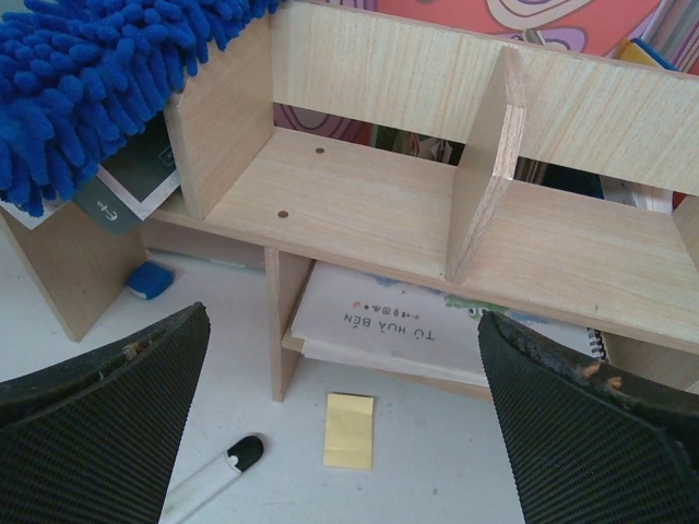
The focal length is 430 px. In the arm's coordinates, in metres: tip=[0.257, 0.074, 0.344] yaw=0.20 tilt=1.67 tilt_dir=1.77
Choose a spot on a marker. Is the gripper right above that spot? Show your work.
Marker: at (224, 469)
Where the gripper would land: (326, 432)
Offset right in the image ≈ -0.085 m
Offset up in the image ≈ 0.062 m (measured in the arm's xy plane; from this camera angle, the point appears below the landing spot)
Image right, in the arm's axes = (cos(yaw), sin(yaw)) = (cos(0.20), sin(0.20)) = (0.980, 0.199)
Image up, in the arm's axes = (-sin(yaw), cos(yaw)) = (-0.199, 0.980)
Move = offset right × image right + offset up × image up = -0.085 × (0.980, 0.199) + 0.062 × (-0.199, 0.980) = (-0.096, 0.044) m
Goal = tip + move = (0.257, 0.074) + (-0.096, 0.044) = (0.161, 0.118) m
Distance to move = √((-0.096)² + 0.044²) = 0.106 m
Lined up (within 0.02 m)? 0.106 ≥ 0.02, so no
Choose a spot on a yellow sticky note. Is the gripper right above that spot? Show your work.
Yellow sticky note: at (351, 414)
Where the gripper would land: (326, 432)
Offset right in the image ≈ 0.037 m
Offset up in the image ≈ 0.129 m
Image right, in the arm's axes = (cos(yaw), sin(yaw)) = (cos(0.20), sin(0.20)) = (0.980, 0.199)
Image up, in the arm's axes = (-sin(yaw), cos(yaw)) = (-0.199, 0.980)
Move = offset right × image right + offset up × image up = 0.037 × (0.980, 0.199) + 0.129 × (-0.199, 0.980) = (0.011, 0.134) m
Goal = tip + move = (0.257, 0.074) + (0.011, 0.134) = (0.268, 0.208) m
Distance to move = √(0.011² + 0.134²) = 0.134 m
Lined up (within 0.02 m)? 0.134 ≥ 0.02, so no
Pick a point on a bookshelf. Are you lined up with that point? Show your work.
Bookshelf: at (607, 266)
Where the gripper would land: (326, 432)
Offset right in the image ≈ 0.204 m
Offset up in the image ≈ 0.134 m
Image right, in the arm's axes = (cos(yaw), sin(yaw)) = (cos(0.20), sin(0.20)) = (0.980, 0.199)
Image up, in the arm's axes = (-sin(yaw), cos(yaw)) = (-0.199, 0.980)
Move = offset right × image right + offset up × image up = 0.204 × (0.980, 0.199) + 0.134 × (-0.199, 0.980) = (0.173, 0.172) m
Goal = tip + move = (0.257, 0.074) + (0.173, 0.172) = (0.430, 0.246) m
Distance to move = √(0.173² + 0.172²) = 0.244 m
Lined up (within 0.02 m)? 0.244 ≥ 0.02, so no
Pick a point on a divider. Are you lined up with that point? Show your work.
Divider: at (484, 174)
Where the gripper would land: (326, 432)
Offset right in the image ≈ 0.082 m
Offset up in the image ≈ 0.122 m
Image right, in the arm's axes = (cos(yaw), sin(yaw)) = (cos(0.20), sin(0.20)) = (0.980, 0.199)
Image up, in the arm's axes = (-sin(yaw), cos(yaw)) = (-0.199, 0.980)
Move = offset right × image right + offset up × image up = 0.082 × (0.980, 0.199) + 0.122 × (-0.199, 0.980) = (0.056, 0.136) m
Goal = tip + move = (0.257, 0.074) + (0.056, 0.136) = (0.313, 0.210) m
Distance to move = √(0.056² + 0.136²) = 0.147 m
Lined up (within 0.02 m)? 0.147 ≥ 0.02, so no
